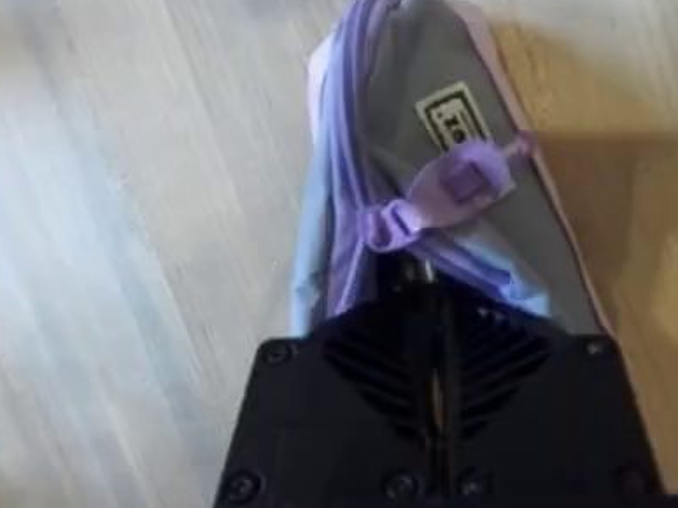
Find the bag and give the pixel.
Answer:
[426,190]

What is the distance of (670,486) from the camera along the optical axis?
248 mm

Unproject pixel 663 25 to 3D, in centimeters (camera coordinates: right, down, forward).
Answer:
(12.2, -8.7, 22.9)

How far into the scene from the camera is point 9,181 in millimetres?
314

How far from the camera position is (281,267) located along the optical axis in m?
0.28

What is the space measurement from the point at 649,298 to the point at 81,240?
248 mm

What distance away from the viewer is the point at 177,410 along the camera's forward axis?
1.010 feet

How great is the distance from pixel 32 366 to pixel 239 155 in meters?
0.15

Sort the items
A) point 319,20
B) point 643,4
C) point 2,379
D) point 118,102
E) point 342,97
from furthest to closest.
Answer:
point 2,379, point 118,102, point 319,20, point 643,4, point 342,97

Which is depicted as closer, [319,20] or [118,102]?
[319,20]

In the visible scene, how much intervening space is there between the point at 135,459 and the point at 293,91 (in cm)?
18.7

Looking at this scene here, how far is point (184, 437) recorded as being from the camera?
30.9 centimetres

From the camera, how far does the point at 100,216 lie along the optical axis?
304mm

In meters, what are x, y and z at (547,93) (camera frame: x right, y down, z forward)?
(0.081, -0.063, 0.244)

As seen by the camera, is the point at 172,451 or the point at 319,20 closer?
the point at 319,20

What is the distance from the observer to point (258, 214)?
0.28 metres

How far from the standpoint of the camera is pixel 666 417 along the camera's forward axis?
0.24 metres
